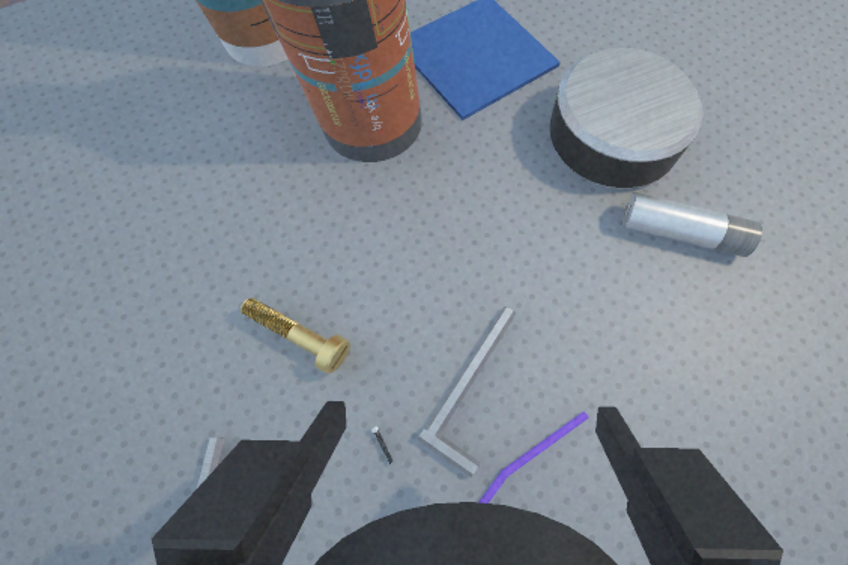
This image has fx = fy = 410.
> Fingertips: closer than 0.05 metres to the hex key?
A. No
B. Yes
A.
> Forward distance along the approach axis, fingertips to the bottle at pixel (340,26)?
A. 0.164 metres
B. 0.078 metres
B.
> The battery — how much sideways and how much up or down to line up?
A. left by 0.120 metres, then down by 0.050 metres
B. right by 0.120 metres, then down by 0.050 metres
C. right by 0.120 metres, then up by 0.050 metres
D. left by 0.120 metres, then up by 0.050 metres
C.
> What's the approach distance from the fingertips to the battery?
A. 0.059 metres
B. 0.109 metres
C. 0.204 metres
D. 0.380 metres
B.
